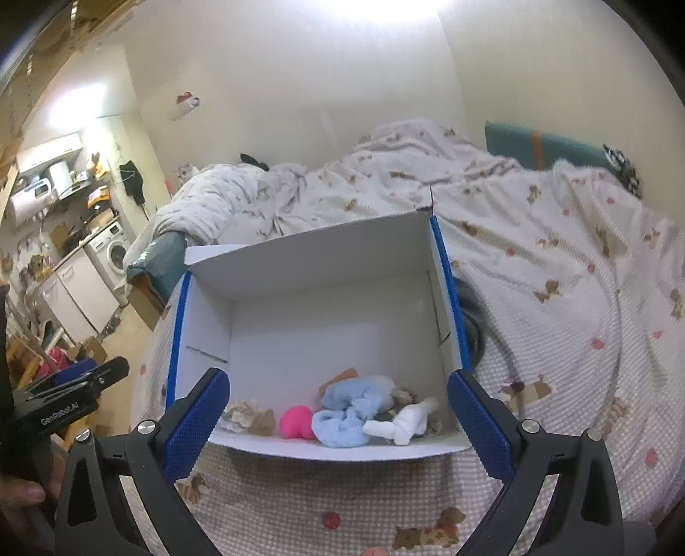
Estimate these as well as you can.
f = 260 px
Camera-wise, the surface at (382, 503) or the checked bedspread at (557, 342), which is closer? surface at (382, 503)
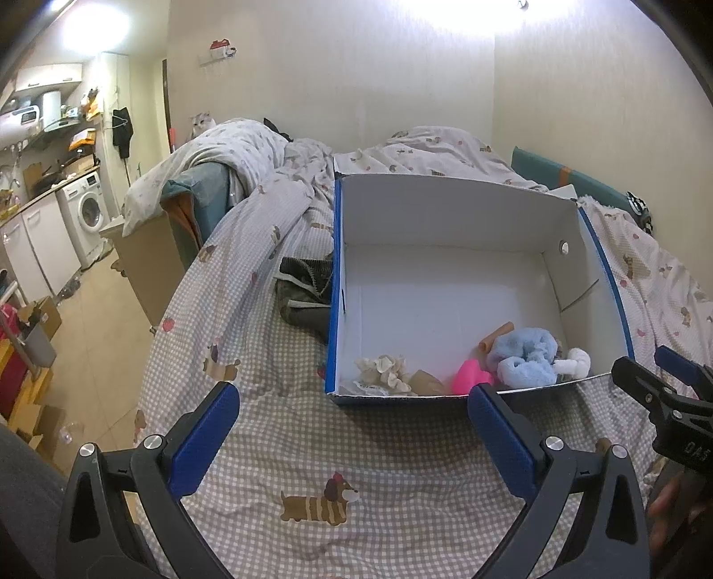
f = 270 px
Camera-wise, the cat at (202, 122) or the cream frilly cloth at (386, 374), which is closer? cream frilly cloth
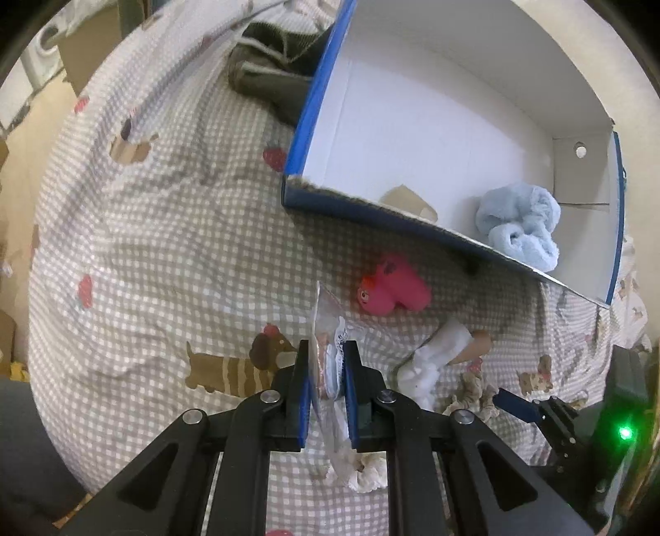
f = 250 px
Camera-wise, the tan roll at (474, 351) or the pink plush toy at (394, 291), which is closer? pink plush toy
